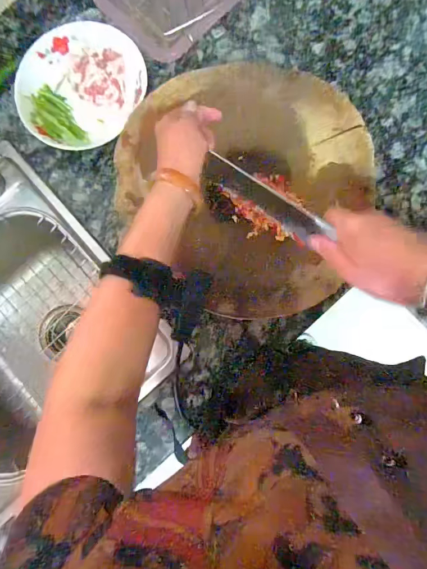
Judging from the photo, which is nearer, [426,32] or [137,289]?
[137,289]

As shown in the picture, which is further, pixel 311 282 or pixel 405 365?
pixel 311 282

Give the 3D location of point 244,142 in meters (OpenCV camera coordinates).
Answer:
(0.039, -0.181, 0.464)

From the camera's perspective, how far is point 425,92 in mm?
511

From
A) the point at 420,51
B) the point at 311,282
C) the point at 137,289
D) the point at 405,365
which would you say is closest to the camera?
the point at 137,289

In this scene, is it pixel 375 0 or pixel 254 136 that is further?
pixel 375 0

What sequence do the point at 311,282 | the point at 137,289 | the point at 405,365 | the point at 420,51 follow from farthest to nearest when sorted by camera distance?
the point at 420,51 > the point at 311,282 > the point at 405,365 > the point at 137,289

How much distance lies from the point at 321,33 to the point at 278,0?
0.080m

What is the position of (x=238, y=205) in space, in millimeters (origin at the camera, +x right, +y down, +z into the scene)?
(31, -97, 447)

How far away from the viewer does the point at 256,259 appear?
46.4 centimetres

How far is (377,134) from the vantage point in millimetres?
507

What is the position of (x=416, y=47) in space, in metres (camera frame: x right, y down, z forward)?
(0.290, -0.339, 0.520)

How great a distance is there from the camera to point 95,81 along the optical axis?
514 millimetres

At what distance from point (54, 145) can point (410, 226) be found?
1.666 feet

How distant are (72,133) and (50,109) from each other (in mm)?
46

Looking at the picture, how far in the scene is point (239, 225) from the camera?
17.89 inches

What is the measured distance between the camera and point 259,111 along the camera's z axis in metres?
0.469

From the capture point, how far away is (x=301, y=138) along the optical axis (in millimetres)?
460

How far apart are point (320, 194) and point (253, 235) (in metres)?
0.096

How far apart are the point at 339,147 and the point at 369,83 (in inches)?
5.71

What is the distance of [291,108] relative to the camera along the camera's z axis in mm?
465

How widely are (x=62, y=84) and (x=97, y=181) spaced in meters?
0.164

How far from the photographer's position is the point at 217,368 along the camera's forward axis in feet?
1.600
